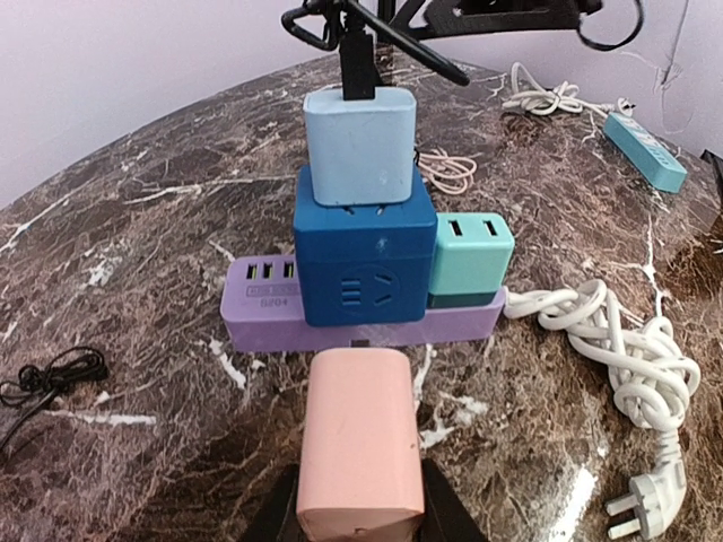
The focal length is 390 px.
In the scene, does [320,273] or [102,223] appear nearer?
[320,273]

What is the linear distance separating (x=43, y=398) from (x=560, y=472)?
0.297 meters

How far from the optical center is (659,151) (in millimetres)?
368

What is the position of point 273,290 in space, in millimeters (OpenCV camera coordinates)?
(-42, 10, 208)

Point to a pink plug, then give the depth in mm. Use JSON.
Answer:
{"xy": [362, 446], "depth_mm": 75}

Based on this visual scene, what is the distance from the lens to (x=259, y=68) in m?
0.593

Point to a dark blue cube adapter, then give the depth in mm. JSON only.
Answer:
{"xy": [362, 265], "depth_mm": 164}

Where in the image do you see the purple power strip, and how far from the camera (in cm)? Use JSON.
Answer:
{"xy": [260, 316], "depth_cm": 19.7}

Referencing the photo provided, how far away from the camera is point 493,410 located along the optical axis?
0.191 meters

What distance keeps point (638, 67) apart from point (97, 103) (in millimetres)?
878

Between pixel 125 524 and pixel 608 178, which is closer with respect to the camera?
pixel 125 524

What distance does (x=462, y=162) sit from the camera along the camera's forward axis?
0.367 meters

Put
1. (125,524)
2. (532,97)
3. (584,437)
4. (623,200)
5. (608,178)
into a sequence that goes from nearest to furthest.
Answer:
(125,524) < (584,437) < (623,200) < (608,178) < (532,97)

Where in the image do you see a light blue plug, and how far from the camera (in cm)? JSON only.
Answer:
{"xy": [359, 147], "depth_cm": 14.1}

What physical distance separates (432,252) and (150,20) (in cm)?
51.8

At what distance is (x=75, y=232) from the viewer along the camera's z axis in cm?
29.6

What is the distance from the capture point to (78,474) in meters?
0.155

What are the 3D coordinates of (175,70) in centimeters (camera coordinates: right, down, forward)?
(-26.0, -29.8, 47.8)

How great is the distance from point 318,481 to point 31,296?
309mm

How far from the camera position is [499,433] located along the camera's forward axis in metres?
0.181

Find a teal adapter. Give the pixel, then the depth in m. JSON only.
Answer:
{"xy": [469, 260], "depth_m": 0.176}

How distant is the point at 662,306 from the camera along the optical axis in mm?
237
